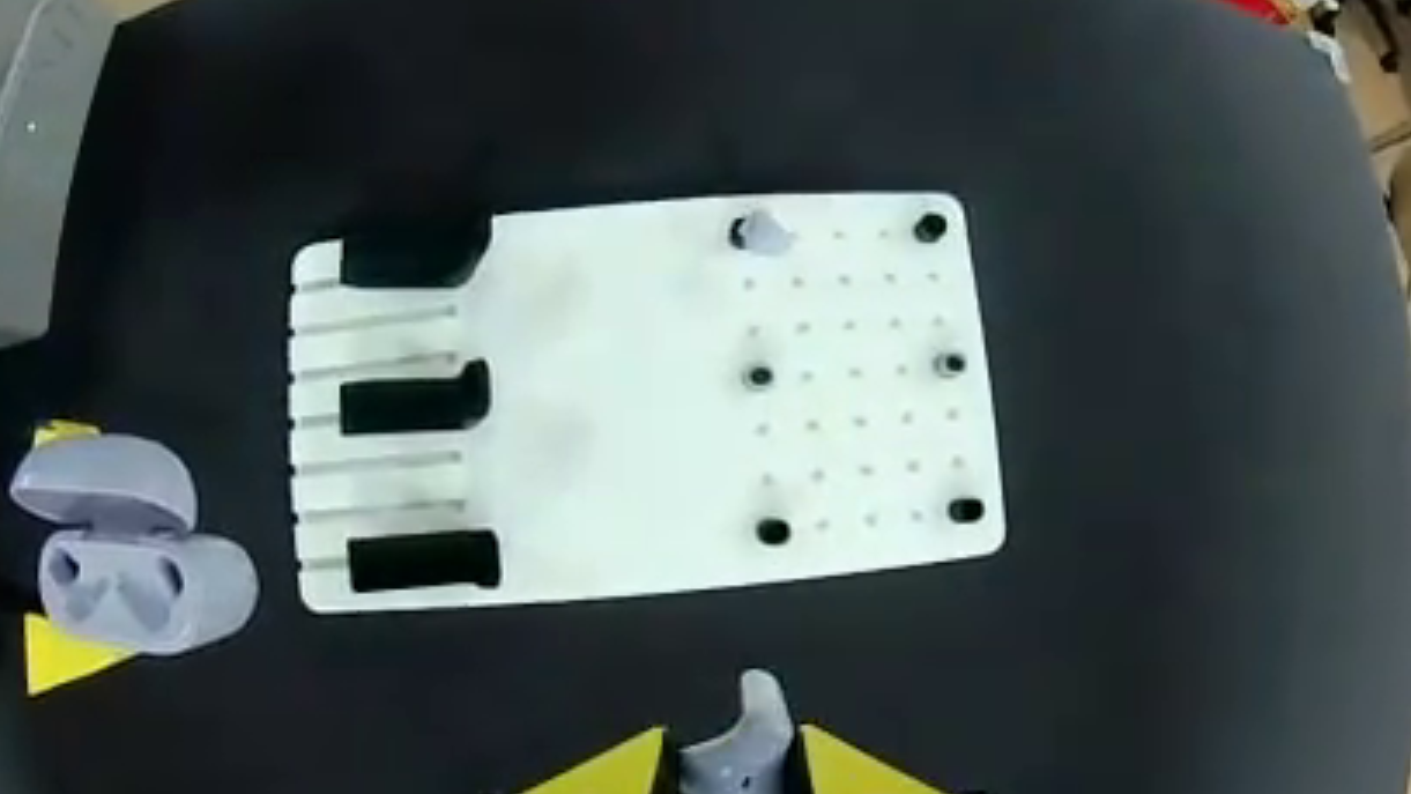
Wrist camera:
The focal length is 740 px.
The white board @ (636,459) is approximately 6.2 inches in width.
